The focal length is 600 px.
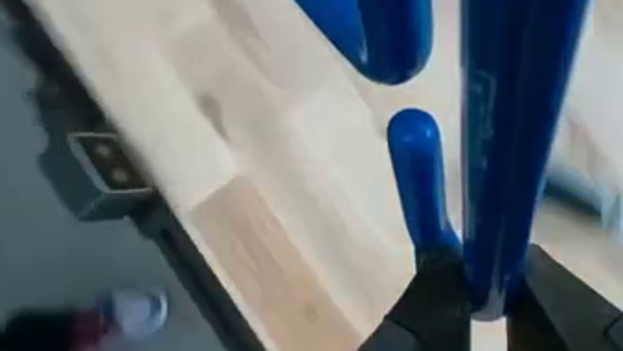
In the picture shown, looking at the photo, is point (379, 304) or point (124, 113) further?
point (124, 113)

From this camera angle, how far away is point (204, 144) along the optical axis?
1.310 ft

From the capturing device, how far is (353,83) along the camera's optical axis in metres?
0.371

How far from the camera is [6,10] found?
0.447 metres

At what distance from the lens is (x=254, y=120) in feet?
1.279

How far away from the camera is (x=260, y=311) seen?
0.384 m

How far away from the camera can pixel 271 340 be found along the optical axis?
0.382 meters

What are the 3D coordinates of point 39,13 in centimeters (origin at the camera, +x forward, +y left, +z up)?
(43.9, 17.9, 10.9)

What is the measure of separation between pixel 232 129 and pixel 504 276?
323 millimetres

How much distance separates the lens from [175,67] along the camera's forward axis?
0.407 meters

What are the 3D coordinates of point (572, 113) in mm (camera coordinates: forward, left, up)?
(331, -155, 37)

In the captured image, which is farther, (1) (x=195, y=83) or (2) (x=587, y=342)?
(1) (x=195, y=83)

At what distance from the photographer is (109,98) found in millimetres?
420

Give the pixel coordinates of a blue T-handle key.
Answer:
(513,35)

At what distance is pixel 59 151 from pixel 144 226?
0.232 feet

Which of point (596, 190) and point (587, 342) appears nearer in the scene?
point (587, 342)

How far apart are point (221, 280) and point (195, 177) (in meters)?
0.067

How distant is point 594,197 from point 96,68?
1.074 ft
